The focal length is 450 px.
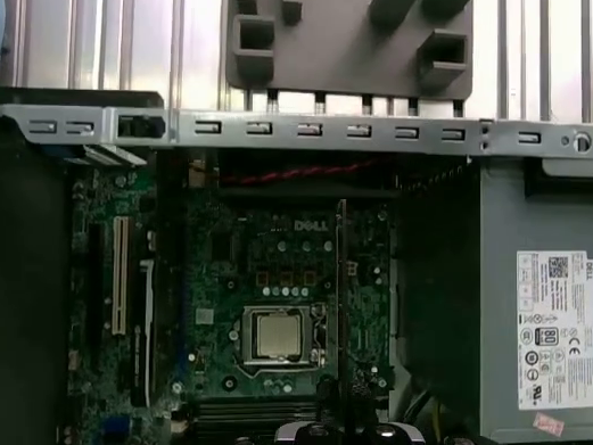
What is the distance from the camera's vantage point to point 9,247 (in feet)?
0.83

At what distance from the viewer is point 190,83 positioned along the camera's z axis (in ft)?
1.21

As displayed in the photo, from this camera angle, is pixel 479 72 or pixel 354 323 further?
pixel 479 72

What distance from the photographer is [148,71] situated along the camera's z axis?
36.6cm

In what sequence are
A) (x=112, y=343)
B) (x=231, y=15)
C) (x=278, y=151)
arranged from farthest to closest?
(x=231, y=15), (x=112, y=343), (x=278, y=151)

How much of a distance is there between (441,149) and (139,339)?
0.674 ft

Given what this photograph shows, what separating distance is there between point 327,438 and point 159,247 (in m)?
0.20

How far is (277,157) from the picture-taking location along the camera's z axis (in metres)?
0.21

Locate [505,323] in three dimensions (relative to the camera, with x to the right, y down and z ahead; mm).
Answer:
(103, 50, 217)

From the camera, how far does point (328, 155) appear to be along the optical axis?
210mm

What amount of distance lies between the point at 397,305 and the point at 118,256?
21.7 cm

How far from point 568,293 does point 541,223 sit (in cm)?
3.7

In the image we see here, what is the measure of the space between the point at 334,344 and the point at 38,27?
34.3cm

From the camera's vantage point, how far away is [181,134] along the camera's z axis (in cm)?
19.7

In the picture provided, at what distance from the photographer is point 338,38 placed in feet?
1.22

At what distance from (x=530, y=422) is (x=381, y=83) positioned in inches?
10.61

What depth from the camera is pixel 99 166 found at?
34.6cm

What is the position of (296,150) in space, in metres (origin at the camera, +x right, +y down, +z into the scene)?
(0.000, -0.032, 0.202)

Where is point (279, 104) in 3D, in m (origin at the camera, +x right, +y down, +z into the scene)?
(-0.014, -0.097, 0.372)

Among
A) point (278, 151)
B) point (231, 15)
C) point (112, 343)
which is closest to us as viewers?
point (278, 151)

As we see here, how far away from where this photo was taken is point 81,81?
36.3 cm

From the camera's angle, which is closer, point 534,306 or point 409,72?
point 534,306

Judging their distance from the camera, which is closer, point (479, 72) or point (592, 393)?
point (592, 393)
